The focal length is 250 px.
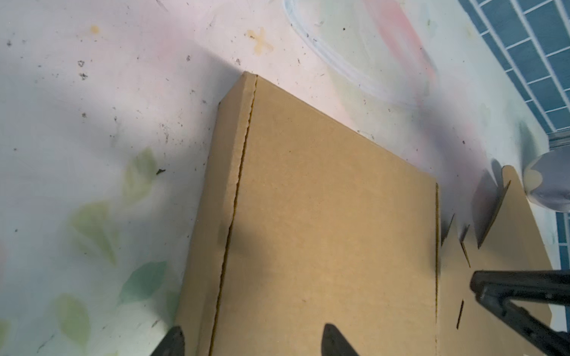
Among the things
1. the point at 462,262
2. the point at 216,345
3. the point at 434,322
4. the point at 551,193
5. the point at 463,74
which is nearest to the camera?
the point at 216,345

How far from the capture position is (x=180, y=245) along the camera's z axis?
141 mm

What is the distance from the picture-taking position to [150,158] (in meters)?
0.138

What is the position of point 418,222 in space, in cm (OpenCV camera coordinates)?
(10.7, 3.5, 22.5)

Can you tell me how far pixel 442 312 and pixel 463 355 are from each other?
62 mm

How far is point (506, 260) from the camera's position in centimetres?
44.2

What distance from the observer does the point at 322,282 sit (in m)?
0.148

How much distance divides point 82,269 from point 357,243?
0.158 metres

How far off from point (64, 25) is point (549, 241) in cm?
86.0

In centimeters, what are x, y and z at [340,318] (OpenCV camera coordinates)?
(3.1, 7.8, 15.3)

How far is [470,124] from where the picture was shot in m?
0.446

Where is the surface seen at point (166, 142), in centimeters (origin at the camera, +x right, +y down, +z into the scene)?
(-7.2, -1.9, 14.5)

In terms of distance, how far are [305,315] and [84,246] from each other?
118 millimetres

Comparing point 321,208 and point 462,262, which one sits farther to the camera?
point 462,262

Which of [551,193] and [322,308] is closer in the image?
[322,308]

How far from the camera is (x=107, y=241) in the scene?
0.118m

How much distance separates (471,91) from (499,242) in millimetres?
228

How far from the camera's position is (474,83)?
0.486m

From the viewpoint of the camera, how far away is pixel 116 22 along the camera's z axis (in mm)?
139

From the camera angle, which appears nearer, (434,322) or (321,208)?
(321,208)

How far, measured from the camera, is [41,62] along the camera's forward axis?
0.372 feet

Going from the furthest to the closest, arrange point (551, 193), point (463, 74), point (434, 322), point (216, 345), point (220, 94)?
point (551, 193)
point (463, 74)
point (434, 322)
point (220, 94)
point (216, 345)

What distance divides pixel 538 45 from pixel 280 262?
729mm
